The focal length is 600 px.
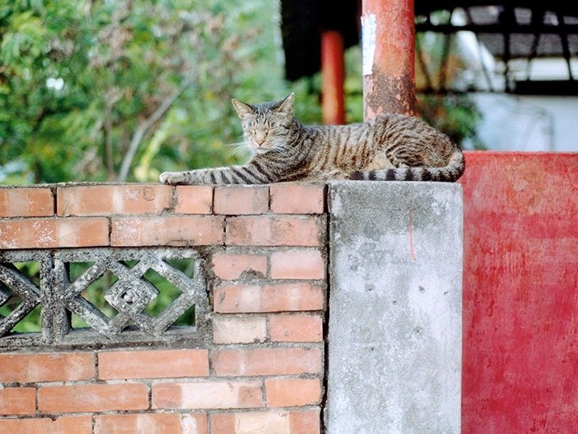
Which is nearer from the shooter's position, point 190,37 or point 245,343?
point 245,343

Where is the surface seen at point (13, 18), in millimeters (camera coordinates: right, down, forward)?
(-2017, -1452, 4394)

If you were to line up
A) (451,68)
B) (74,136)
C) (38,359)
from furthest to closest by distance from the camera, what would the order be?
1. (451,68)
2. (74,136)
3. (38,359)

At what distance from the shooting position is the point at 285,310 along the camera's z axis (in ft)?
7.39

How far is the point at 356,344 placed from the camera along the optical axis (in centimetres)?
227

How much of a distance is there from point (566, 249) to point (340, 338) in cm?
126

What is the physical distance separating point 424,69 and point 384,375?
16.8 ft

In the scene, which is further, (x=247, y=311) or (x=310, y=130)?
(x=310, y=130)

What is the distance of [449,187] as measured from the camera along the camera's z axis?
7.63 feet

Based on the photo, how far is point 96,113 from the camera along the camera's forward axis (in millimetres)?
6144

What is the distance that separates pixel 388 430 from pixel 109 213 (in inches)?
51.9

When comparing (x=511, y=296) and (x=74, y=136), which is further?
(x=74, y=136)

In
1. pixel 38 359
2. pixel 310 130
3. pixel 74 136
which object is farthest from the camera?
pixel 74 136

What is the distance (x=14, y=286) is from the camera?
2.24m

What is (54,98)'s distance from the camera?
6.23 metres

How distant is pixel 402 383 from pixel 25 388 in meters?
1.40

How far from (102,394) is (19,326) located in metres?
2.26

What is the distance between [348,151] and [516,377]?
4.63ft

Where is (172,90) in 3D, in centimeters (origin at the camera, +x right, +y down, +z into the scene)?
(-138, -150, 714)

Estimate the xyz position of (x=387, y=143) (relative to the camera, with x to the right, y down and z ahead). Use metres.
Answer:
(0.50, -0.37, 3.09)

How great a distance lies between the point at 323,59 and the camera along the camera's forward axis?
21.7 ft

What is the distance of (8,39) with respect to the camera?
4211 millimetres

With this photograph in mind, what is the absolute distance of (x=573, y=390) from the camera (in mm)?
2840
